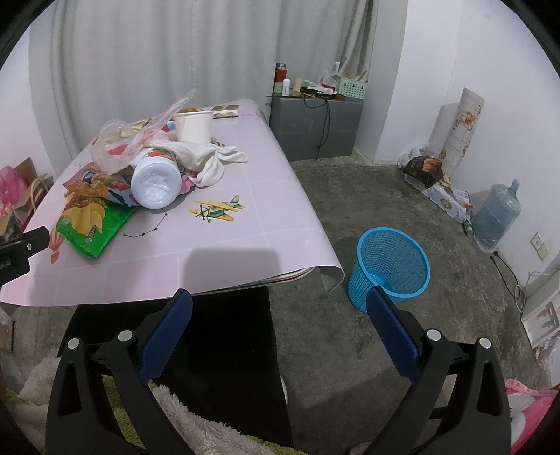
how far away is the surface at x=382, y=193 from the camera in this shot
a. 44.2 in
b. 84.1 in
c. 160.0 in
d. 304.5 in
a.
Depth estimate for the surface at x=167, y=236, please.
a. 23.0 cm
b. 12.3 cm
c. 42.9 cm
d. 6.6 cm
a.
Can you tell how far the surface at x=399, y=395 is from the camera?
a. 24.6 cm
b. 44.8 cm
b.
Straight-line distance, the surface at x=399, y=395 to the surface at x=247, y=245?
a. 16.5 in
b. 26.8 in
b.
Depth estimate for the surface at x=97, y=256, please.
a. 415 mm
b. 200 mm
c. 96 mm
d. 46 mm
b.
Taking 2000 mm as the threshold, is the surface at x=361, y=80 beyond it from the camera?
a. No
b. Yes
a.
